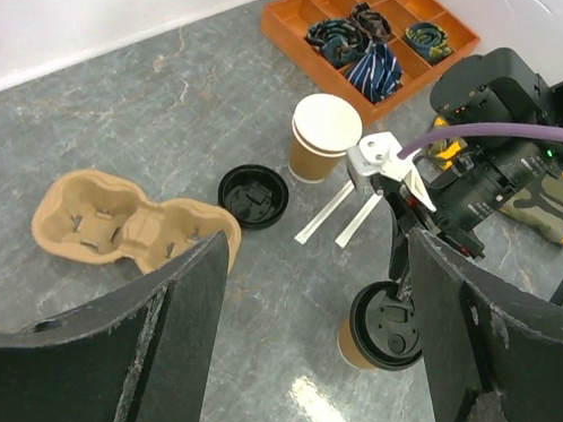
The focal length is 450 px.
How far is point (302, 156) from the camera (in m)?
0.574
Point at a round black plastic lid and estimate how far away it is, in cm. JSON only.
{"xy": [384, 329], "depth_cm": 44.2}
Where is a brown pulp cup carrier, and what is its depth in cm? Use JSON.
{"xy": [93, 217], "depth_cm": 52.0}
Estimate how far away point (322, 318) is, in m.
0.539
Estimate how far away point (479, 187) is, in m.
0.373
